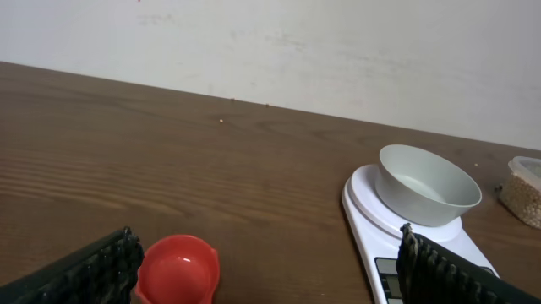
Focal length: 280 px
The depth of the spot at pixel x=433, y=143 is 62.2 cm.
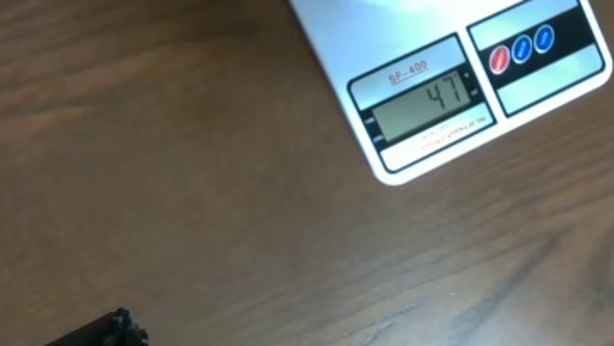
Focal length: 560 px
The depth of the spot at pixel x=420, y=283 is 30.9 cm.
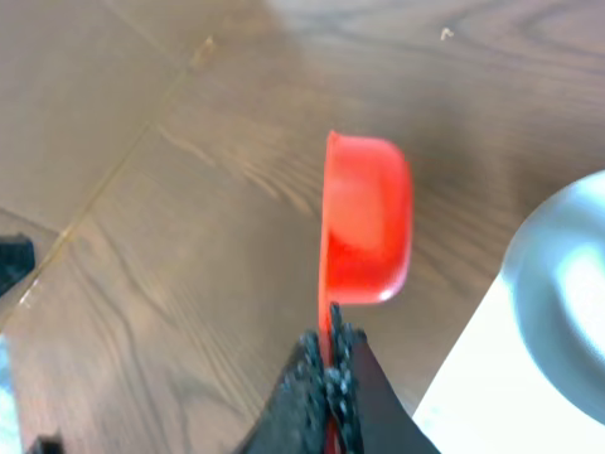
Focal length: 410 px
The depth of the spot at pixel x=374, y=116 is 42.4 cm.
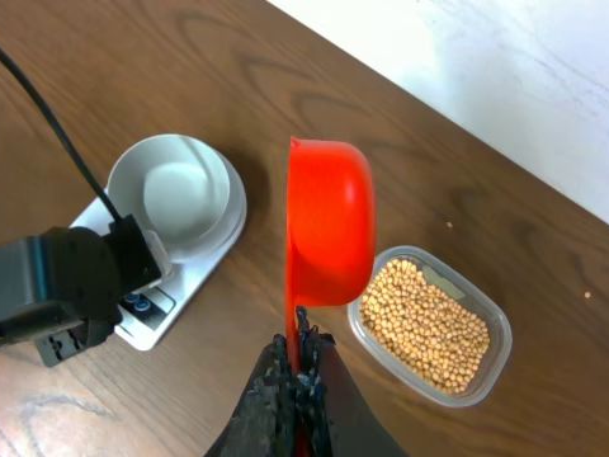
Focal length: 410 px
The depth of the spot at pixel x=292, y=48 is 56.5 cm.
